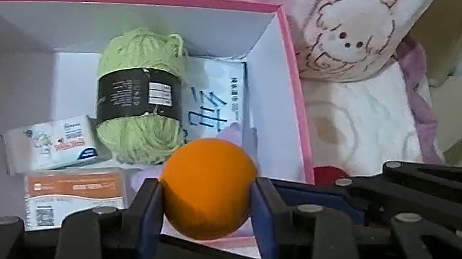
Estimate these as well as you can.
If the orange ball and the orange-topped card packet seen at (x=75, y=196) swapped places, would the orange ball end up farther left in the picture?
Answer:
yes
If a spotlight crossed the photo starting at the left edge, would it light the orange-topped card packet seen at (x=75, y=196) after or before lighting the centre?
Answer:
before
